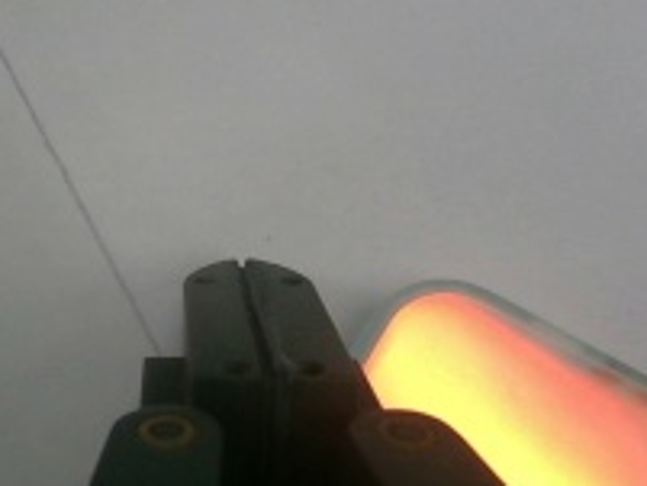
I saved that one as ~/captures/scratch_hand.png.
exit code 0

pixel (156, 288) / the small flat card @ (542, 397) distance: 5.8 centimeters
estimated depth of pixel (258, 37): 12.7 centimeters
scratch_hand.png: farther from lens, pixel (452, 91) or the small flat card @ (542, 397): Pixel (452, 91)
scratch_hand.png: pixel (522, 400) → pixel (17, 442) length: 7.3 centimeters
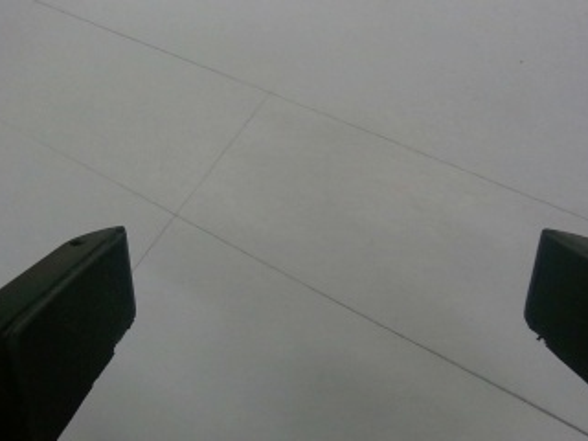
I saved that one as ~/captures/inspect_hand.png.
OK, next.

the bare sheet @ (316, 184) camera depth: 20.6 centimeters
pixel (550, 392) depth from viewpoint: 15.9 centimeters
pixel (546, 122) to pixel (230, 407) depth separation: 5.3 centimeters
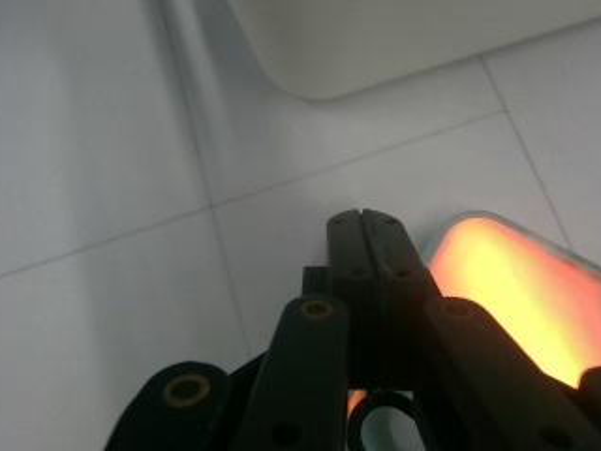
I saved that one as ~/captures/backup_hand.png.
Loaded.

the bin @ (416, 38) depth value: 10.8 centimeters
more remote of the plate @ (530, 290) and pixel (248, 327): Pixel (248, 327)
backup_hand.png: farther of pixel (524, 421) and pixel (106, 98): Pixel (106, 98)
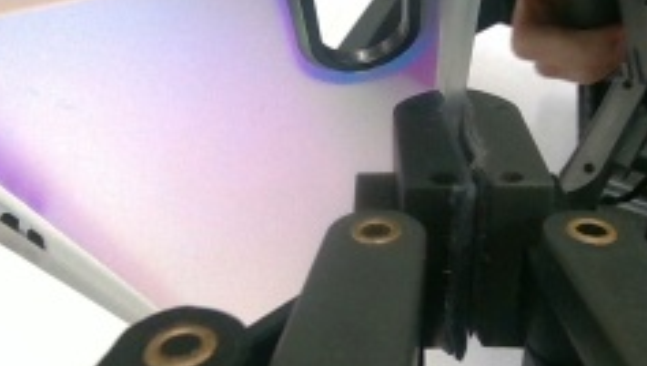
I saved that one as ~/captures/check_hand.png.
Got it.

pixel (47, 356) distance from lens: 24.9 centimeters
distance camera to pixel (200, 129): 13.8 centimeters
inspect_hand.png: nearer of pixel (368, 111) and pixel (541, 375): Pixel (541, 375)
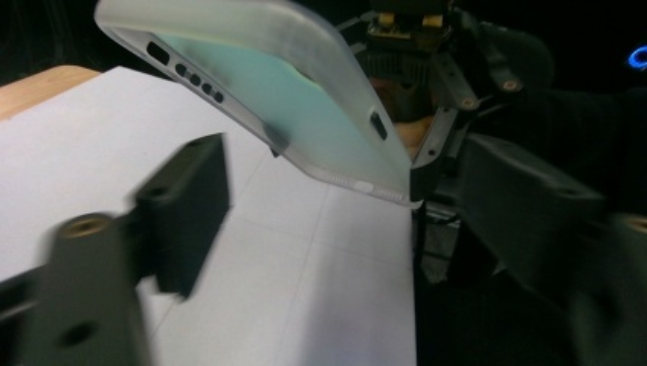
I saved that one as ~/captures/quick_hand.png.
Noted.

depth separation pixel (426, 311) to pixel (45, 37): 102.9 centimeters
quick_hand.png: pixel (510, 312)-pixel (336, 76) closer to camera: Pixel (336, 76)
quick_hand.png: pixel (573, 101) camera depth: 31.9 centimeters
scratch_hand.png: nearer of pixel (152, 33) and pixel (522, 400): Pixel (522, 400)
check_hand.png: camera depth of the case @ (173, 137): 13.8 centimeters
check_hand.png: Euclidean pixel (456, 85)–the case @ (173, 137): 6.5 centimeters
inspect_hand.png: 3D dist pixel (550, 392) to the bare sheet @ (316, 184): 13.4 centimeters
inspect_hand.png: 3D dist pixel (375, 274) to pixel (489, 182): 7.7 centimeters
